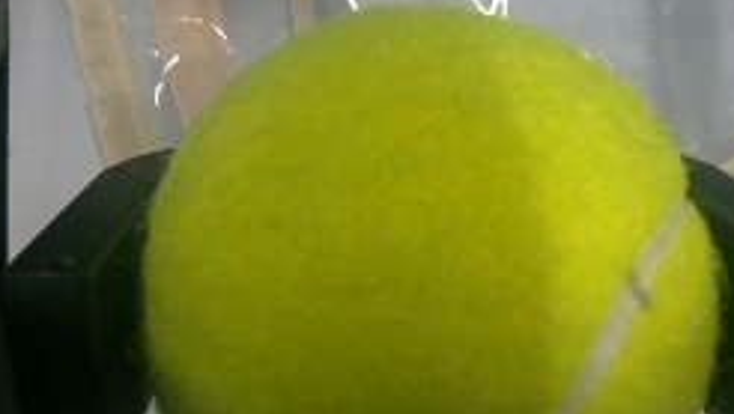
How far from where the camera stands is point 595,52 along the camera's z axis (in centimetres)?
30.2

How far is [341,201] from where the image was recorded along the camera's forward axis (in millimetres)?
66

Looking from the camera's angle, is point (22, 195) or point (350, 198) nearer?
point (350, 198)

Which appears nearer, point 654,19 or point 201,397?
point 201,397

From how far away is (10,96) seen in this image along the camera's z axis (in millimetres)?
301

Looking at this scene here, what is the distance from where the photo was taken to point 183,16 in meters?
0.180

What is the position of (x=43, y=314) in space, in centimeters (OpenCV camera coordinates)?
(-3.5, 1.2, 7.0)

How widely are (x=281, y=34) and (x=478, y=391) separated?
0.870ft

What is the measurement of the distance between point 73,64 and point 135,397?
26.2cm

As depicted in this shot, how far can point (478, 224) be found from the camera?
0.065m

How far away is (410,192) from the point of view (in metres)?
0.066

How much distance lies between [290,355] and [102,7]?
0.361ft

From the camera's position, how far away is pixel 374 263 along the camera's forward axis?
64mm

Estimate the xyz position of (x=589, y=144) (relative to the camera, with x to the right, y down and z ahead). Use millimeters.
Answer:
(24, -7, 71)

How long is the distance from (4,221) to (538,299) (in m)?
0.390

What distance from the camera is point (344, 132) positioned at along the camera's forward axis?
70 millimetres

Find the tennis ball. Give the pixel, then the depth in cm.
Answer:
[428,287], 6.3 cm
